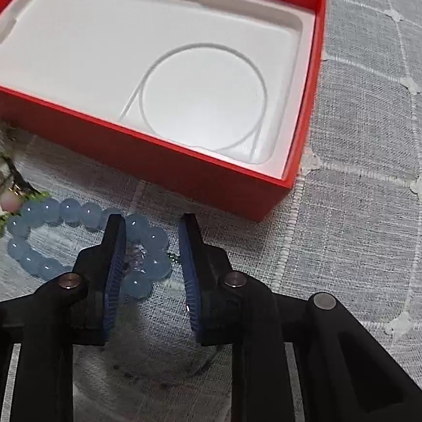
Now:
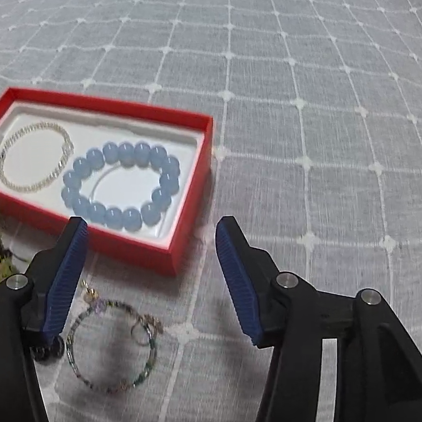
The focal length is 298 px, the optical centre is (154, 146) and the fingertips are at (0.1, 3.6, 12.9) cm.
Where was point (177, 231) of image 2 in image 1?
[293, 151]
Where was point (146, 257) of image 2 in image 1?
[233, 187]
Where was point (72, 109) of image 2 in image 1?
out of view
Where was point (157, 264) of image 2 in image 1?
[249, 199]
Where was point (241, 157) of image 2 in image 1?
[340, 63]
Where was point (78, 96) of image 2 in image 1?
out of view
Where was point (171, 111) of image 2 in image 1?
out of view
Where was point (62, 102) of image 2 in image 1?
out of view
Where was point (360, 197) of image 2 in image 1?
out of view
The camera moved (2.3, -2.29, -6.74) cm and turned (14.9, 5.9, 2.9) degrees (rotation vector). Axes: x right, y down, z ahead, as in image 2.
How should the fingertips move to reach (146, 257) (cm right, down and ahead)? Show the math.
In image 1: (233, 187)
Lens distortion: small
Without the rotation = (233, 187) rotated by (-14.9, -5.9, -2.9) degrees = (209, 265)
Disparity in x = 209 − 146 = 63 px
Pixels from centre = 209 − 154 = 55 px
Depth = (focal length × move right − pixels from centre × move ahead) ÷ disparity = (298 × 2.3 − 55 × (-6.74)) ÷ 63 = (685.4 − (-370.7)) ÷ 63 = 1056.1 ÷ 63 = 16.8 cm
Right of the camera ≈ -0.5 cm
Down from the camera ≈ 6.6 cm
From the fingertips = (right, down, depth) − fingertips = (-0.5, 6.6, 16.8) − (0.1, 3.6, 12.9) = (-0.6, 3.0, 3.9) cm
Between the fingers? no
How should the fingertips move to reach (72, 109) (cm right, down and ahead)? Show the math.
In image 1: out of view, so can't triangulate
Depth by eye ≈ 23.0 cm
Right of the camera ≈ -6.6 cm
Down from the camera ≈ -2.9 cm
From the fingertips = (right, down, depth) − fingertips = (-6.6, -2.9, 23.0) − (0.1, 3.6, 12.9) = (-6.7, -6.5, 10.1) cm
Between the fingers? no
